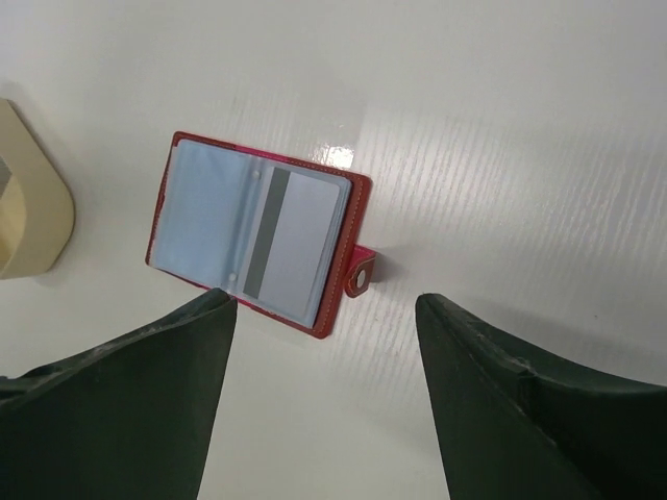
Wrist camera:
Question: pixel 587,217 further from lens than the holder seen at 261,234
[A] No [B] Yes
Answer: A

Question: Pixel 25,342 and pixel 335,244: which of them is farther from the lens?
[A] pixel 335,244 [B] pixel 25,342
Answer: B

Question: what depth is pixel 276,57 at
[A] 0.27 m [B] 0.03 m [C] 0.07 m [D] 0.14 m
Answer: A

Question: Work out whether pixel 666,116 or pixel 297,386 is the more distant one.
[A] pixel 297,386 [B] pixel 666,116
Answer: A

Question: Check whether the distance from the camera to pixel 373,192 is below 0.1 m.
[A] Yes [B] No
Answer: B

